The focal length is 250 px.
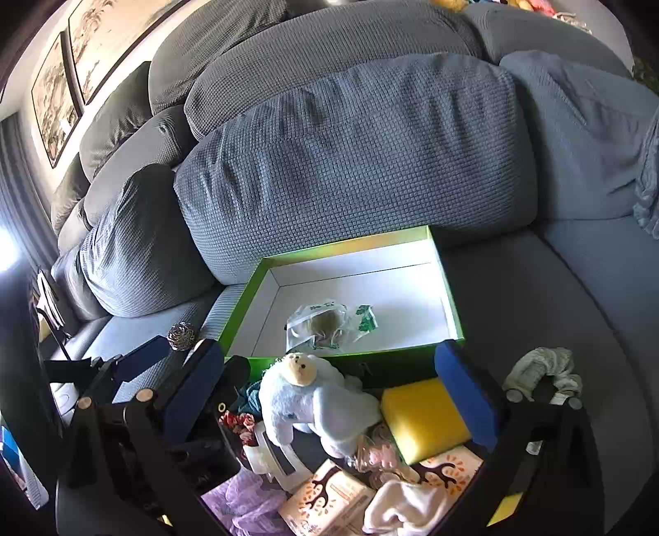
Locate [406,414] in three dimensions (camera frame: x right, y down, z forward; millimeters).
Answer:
(55, 105, 155)

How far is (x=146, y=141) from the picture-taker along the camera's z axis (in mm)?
510

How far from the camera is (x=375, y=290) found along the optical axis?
36.9 cm

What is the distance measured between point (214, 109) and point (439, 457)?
68.9cm

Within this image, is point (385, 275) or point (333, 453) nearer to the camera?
point (333, 453)

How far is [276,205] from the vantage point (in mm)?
366

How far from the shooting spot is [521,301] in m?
0.260

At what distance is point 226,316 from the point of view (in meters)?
0.436

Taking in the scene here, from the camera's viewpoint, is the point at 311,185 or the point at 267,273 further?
the point at 267,273

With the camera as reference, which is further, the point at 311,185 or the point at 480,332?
the point at 311,185

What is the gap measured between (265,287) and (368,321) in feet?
0.663

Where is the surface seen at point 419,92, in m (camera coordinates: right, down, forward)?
(0.127, -0.253, 0.285)

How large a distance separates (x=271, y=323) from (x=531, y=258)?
0.434 metres

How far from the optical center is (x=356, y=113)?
0.321 meters

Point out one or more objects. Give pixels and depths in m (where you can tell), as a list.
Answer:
- packet (321,326): 0.279 m
- crumpled pale cloth (544,367)
- plush toy (305,396): 0.169 m
- yellow sponge (424,417): 0.150 m

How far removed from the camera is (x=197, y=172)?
0.392 meters

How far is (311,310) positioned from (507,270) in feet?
0.946

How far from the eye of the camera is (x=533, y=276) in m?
0.284
